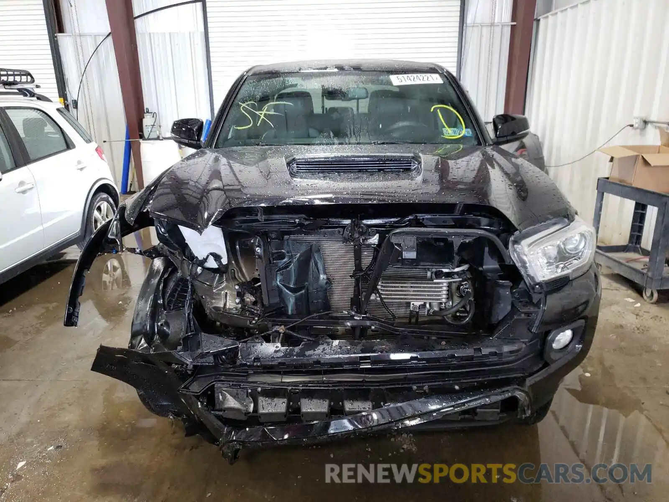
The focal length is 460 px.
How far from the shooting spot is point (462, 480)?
1849 mm

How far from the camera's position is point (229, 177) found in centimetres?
177

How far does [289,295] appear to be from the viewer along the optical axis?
5.71ft

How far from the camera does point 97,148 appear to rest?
173 inches

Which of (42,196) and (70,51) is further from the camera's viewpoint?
(70,51)

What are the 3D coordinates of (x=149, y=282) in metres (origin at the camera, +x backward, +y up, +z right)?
(-1.88, -0.13, -0.75)

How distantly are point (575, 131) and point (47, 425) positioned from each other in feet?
17.5

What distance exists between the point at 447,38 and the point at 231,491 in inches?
252

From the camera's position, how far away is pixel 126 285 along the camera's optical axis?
381cm

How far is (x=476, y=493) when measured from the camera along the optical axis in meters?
1.79

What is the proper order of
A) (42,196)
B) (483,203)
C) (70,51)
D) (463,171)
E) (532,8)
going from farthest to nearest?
(70,51)
(532,8)
(42,196)
(463,171)
(483,203)

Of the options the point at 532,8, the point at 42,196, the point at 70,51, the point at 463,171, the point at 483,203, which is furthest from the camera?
the point at 70,51

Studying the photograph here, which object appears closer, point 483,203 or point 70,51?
point 483,203

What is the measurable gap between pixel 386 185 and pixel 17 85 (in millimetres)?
4311

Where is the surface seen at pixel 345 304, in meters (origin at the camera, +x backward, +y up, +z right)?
(-1.79, -0.21, 0.04)

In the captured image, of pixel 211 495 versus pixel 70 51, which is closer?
pixel 211 495

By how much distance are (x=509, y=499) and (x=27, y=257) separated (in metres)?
3.53

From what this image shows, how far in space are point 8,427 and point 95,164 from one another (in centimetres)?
272

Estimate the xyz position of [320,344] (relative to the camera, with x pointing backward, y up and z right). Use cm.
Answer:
(-158, -32, -5)

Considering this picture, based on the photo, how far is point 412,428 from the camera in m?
1.53

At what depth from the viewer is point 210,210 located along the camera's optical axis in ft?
5.04

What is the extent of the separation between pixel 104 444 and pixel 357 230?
152 cm

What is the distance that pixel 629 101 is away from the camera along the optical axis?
164 inches
